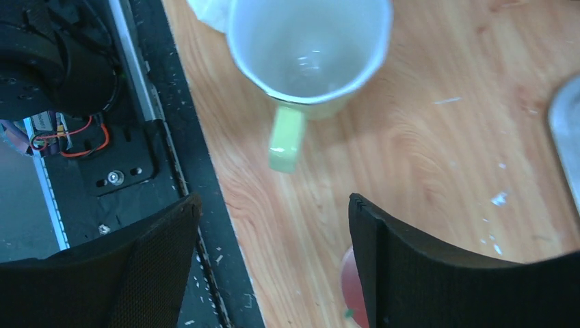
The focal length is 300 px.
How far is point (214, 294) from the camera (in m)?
0.273
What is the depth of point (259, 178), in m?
0.264
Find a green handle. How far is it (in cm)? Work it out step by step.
Location: (288, 130)
Opposite edges: (270, 136), (302, 143)
Apparent size = sqrt((302 - 270)^2 + (143 - 136)^2) = 33 px
Real size ≈ 1.8 cm
Distance from the camera = focal length * real size / apparent size = 300 * 1.8 / 33 = 16.4 cm
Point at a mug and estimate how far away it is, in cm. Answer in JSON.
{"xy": [308, 44], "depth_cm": 24.3}
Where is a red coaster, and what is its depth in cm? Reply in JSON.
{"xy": [351, 287], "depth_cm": 25.5}
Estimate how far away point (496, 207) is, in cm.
24.5
